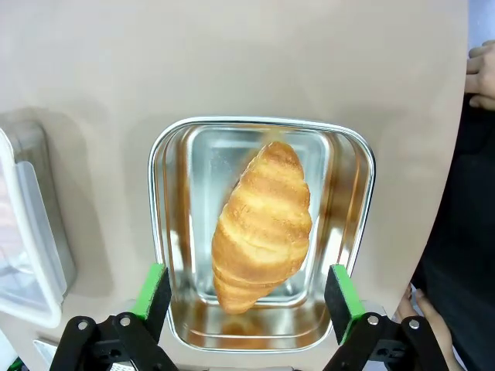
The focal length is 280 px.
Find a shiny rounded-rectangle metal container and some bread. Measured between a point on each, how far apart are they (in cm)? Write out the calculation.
Shiny rounded-rectangle metal container: at (199, 156), depth: about 19.9 cm
Bread: at (260, 243), depth: about 17.2 cm
Offset in the image plane: about 7.1 cm
Depth offset = 19.9 - 17.2 = 2.7 cm
Straight-line distance = sqrt(offset in the image plane^2 + depth offset^2) = sqrt(7.1^2 + 2.7^2) = 7.6 cm
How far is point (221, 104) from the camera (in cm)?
18.7
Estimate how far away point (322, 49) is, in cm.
17.2
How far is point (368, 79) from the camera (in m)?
0.18
